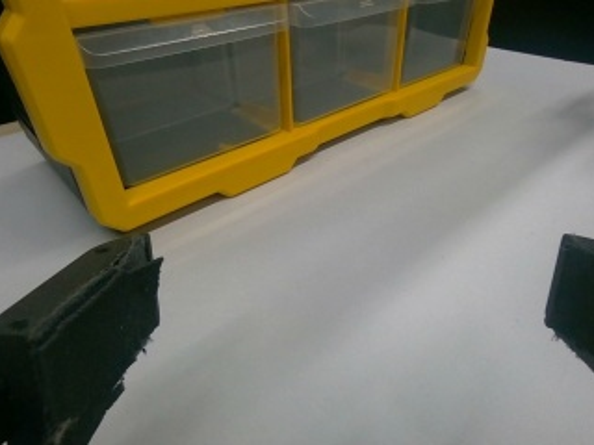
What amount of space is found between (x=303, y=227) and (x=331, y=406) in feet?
0.36

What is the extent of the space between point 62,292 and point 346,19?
252 mm

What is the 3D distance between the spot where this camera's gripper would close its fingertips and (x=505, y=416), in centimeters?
9.4

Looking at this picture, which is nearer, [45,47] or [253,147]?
[45,47]

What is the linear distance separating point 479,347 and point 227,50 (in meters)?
0.20

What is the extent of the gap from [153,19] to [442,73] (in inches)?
11.54

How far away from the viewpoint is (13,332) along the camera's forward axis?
5.8cm

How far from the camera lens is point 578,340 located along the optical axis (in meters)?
0.08

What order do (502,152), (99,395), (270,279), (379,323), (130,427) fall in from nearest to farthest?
1. (99,395)
2. (130,427)
3. (379,323)
4. (270,279)
5. (502,152)

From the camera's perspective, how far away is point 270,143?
0.28 m

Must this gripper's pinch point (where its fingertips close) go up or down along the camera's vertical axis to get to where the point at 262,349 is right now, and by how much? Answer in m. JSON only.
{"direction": "down", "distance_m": 0.047}

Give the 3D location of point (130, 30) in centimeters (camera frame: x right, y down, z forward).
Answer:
(-7.5, -8.7, 18.5)

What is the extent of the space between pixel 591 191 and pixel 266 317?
232mm

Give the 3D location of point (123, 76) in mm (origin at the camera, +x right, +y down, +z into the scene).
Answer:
(-84, -71, 198)

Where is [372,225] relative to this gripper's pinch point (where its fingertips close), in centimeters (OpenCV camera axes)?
(3.0, -0.6, 12.6)

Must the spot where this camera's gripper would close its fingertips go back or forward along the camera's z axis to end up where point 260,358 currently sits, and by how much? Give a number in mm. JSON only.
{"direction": "forward", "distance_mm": 56}

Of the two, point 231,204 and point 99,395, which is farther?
point 231,204

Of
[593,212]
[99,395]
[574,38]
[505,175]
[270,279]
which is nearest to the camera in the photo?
[99,395]

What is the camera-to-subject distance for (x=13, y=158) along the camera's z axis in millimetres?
318

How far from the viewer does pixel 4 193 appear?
0.28 m

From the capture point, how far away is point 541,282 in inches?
7.69

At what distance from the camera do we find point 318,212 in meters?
0.25

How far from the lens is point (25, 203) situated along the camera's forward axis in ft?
0.89

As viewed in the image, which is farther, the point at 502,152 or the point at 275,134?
the point at 502,152

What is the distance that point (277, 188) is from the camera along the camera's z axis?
10.81 inches

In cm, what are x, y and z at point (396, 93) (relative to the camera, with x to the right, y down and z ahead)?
(8.6, -11.2, 34.5)

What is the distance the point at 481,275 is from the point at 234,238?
13.5cm
